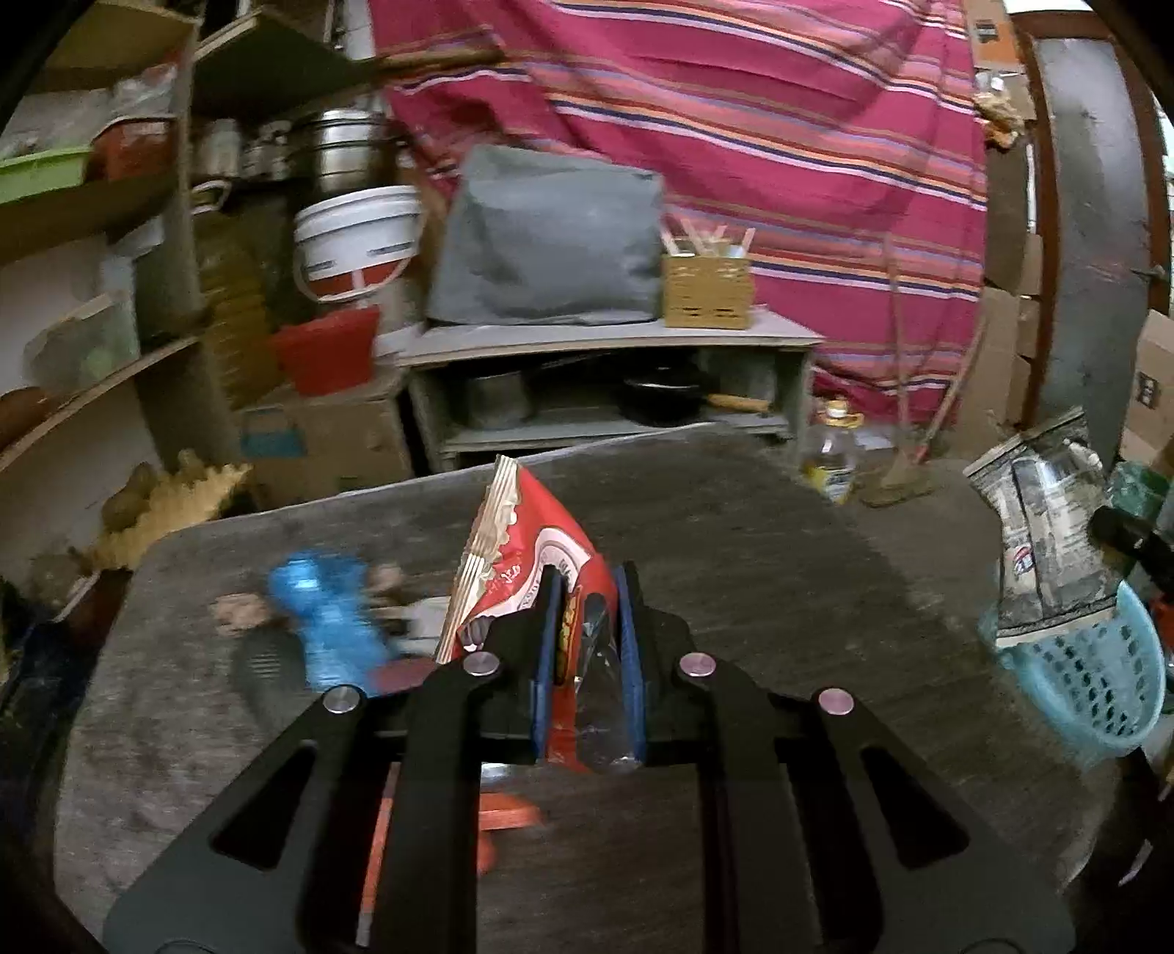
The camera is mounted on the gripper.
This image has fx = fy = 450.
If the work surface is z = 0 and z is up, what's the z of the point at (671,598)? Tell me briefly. Its height is 0.0 cm.
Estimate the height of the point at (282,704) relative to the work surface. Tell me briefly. Its height is 4.4 cm.
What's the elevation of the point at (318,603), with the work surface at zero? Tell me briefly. Its height is 6.2 cm.
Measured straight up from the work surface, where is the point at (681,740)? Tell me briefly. Its height is 16.7 cm.
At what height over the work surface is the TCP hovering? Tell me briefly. The tips are 13.8 cm up.
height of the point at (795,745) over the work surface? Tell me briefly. It's 16.3 cm up.
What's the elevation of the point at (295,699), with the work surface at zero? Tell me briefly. Its height is 4.4 cm.
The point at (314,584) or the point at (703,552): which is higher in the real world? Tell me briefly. It's the point at (314,584).
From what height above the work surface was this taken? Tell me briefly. The camera is at 23.4 cm.
